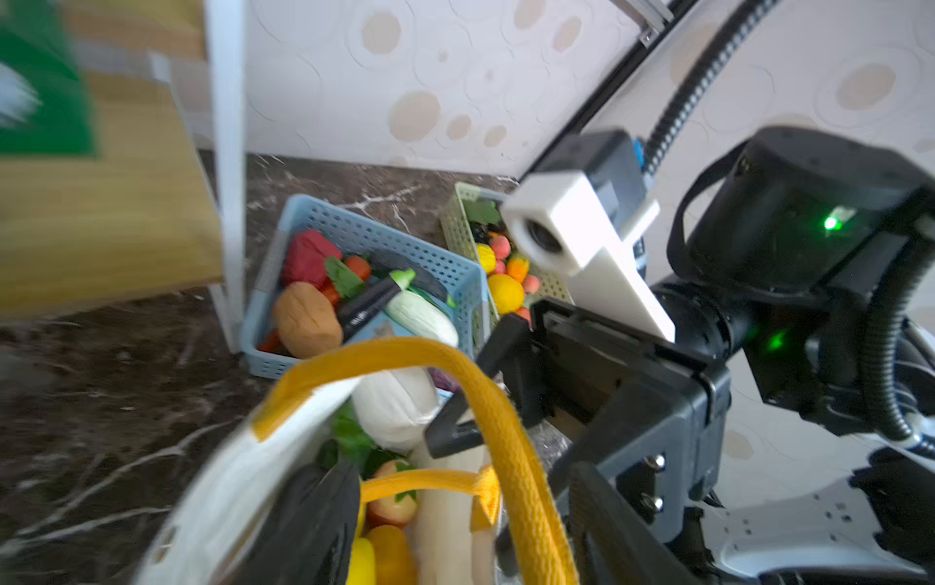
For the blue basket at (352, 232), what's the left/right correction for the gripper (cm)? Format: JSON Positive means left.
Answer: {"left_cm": 15.3}
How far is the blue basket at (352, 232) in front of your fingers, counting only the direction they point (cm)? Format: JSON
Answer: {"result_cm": 39.7}
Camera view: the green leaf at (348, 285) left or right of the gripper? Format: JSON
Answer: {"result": "left"}
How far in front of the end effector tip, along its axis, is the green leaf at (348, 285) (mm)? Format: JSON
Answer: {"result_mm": 339}
